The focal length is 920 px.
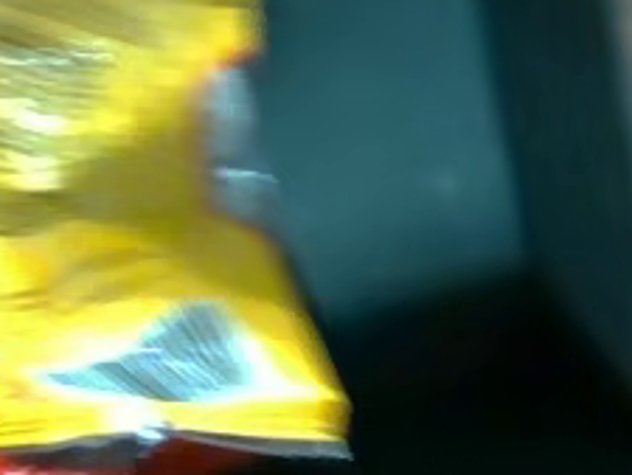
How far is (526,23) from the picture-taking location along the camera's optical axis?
241 mm

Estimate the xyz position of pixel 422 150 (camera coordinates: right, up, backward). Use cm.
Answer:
(3.1, 2.6, -27.3)

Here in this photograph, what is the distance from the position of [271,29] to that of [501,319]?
4.41 inches

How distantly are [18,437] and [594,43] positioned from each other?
0.517ft

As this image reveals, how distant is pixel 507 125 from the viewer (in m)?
0.271

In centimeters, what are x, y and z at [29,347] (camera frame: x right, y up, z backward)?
(-4.8, -1.8, -14.9)

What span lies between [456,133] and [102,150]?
0.460 ft

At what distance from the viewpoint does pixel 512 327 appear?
0.287 meters

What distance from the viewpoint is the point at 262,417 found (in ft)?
0.492

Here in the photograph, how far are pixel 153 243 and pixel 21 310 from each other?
25 millimetres

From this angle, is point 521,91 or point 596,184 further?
point 521,91

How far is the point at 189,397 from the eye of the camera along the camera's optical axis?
149mm

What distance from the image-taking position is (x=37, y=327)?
0.148m

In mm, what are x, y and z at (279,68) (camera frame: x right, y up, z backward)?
(-11, 48, -260)

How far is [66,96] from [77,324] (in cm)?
3.9

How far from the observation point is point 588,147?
0.224 meters

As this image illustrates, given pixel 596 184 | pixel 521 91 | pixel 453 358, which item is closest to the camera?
pixel 596 184

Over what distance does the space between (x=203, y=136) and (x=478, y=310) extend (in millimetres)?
133

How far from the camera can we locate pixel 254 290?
15.4cm

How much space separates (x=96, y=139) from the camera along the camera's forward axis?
0.518 feet

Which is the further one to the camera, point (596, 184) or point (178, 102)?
point (596, 184)

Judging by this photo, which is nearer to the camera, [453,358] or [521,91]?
[521,91]

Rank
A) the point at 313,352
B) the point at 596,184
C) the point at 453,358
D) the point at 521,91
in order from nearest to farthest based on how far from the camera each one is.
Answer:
the point at 313,352 < the point at 596,184 < the point at 521,91 < the point at 453,358
